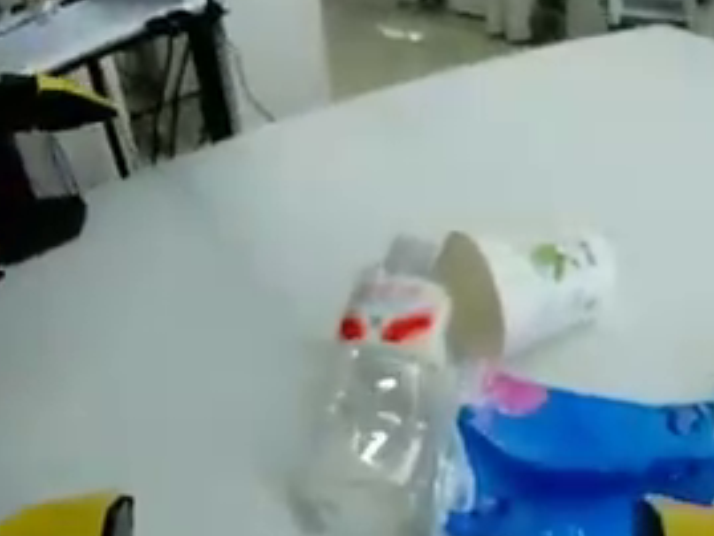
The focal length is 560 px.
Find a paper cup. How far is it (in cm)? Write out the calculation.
Pixel: (521, 295)
Edges: (525, 245), (525, 348)
Apparent size = 348 - 245 = 103 px
True size ≈ 5.2 cm
Distance = focal length × true size / apparent size = 560 × 5.2 / 103 = 28.3 cm
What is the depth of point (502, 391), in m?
0.27
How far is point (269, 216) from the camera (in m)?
0.43
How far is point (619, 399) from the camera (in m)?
0.27
